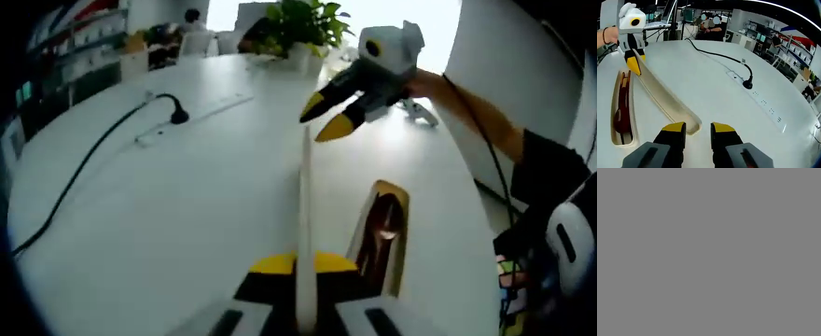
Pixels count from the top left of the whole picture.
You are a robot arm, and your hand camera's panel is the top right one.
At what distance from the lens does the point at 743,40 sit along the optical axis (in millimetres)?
2742

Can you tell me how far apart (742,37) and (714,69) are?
2.979 meters

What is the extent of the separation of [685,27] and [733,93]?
1.886 m

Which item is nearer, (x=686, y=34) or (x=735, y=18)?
(x=686, y=34)

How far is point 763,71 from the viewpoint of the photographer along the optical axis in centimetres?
46.4

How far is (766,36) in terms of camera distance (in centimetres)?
264.1

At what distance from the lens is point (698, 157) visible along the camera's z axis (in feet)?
0.372

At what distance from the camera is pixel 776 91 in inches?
12.97

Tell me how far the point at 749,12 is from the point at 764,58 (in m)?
2.805

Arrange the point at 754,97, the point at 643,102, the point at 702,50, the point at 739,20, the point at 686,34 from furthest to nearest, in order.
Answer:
the point at 739,20 > the point at 686,34 > the point at 702,50 > the point at 754,97 > the point at 643,102

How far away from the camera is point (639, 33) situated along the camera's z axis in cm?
16.5

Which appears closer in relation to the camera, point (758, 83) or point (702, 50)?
point (758, 83)

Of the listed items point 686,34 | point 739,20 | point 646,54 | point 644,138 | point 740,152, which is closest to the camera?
point 740,152

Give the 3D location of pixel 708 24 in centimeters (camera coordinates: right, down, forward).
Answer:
(2.3, -159.8, 208.4)

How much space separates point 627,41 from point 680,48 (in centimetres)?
32.2

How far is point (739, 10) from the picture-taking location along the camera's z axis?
11.871 ft

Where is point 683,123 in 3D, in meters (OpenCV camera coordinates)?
(-0.030, 0.049, 0.101)

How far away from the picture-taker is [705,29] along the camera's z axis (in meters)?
2.040

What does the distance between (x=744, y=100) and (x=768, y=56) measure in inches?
148.10

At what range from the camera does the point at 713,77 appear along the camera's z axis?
0.295 metres

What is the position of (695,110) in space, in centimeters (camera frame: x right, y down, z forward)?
(-2.7, 5.6, 18.5)

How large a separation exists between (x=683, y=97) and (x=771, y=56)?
3876 mm

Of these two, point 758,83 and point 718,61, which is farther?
point 718,61
